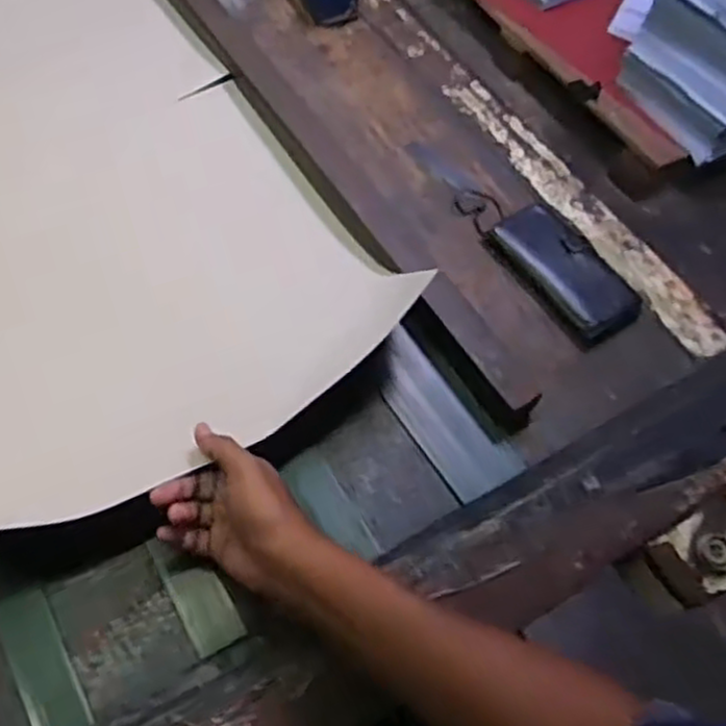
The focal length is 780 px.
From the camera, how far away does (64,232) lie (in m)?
0.76

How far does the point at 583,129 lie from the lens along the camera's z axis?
208.7cm

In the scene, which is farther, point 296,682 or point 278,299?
point 278,299

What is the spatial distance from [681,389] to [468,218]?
10.56 inches

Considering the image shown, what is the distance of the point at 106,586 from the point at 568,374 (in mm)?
447

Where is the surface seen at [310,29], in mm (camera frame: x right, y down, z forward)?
(-67, -427, 966)

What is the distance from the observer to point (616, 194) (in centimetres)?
211.6

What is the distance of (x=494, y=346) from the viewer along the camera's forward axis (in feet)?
2.39

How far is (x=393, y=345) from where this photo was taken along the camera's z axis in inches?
29.13

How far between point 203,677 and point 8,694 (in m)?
0.14

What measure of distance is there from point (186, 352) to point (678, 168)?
1.61 m

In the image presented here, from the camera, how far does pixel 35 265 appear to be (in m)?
0.74

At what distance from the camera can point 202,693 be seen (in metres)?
0.57

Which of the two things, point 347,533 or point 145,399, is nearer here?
point 347,533

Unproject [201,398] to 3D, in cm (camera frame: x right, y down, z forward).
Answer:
(-15.8, 3.4, 75.5)

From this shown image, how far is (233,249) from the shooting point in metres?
0.76

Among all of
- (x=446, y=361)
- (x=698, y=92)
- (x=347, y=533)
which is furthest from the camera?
(x=698, y=92)

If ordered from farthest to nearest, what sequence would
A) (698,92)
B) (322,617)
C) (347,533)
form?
(698,92), (347,533), (322,617)

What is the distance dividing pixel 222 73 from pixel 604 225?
46.6cm

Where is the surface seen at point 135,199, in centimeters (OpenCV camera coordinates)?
(-23.3, -16.8, 77.3)

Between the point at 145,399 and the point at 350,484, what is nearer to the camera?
the point at 350,484

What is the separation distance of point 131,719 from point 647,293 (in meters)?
0.62

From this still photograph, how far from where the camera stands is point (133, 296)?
76.0 cm
